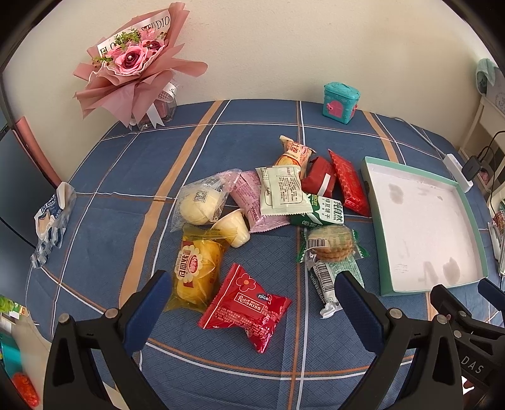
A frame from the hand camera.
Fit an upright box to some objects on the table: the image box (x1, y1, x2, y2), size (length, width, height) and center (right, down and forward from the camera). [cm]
- red snack package: [198, 263, 291, 353], [7.3, 6.8, 4.7], [-0.4, 10.6, 17.5] cm
- white bun package: [170, 169, 241, 232], [11.1, 5.2, 6.3], [-5.8, 0.5, 24.3] cm
- small jelly cup: [212, 209, 250, 248], [3.9, 3.4, 3.5], [-2.0, 3.3, 23.7] cm
- green snack package: [290, 194, 344, 228], [7.0, 4.1, 2.6], [8.6, 1.1, 25.0] cm
- red snack package: [328, 149, 370, 217], [10.0, 5.1, 2.9], [15.1, -3.3, 27.5] cm

